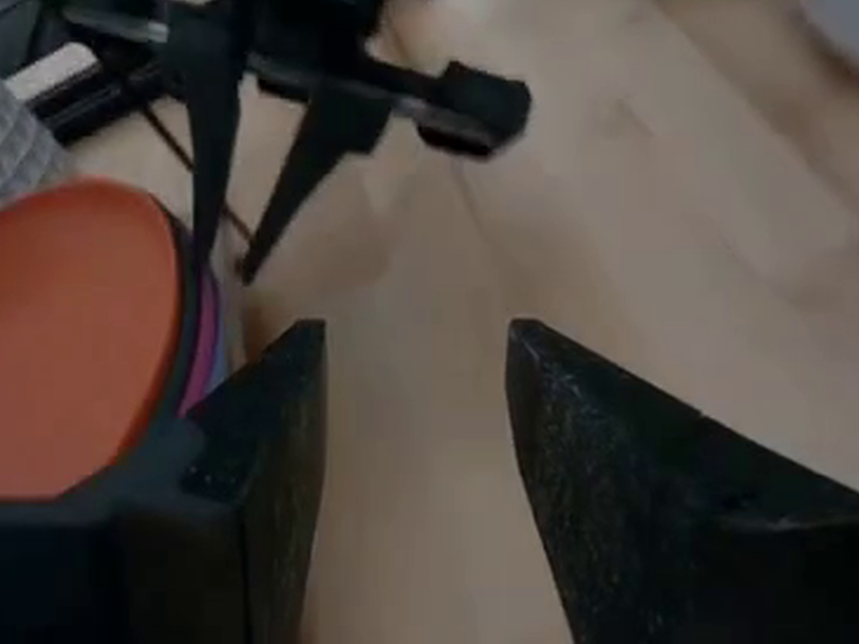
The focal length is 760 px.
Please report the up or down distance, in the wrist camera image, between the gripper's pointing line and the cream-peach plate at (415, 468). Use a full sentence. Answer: In the wrist view, the vertical jog that puts the tool tip in line with the cream-peach plate at (415, 468) is 0.135 metres down.
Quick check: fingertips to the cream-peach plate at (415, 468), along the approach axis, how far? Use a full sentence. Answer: Along the gripper's pointing direction, the cream-peach plate at (415, 468) lies ahead of the fingertips by 0.151 metres.
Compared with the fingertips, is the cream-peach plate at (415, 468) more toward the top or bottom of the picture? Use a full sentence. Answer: The cream-peach plate at (415, 468) is closer to the bottom edge than the fingertips.
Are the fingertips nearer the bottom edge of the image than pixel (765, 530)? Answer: No.
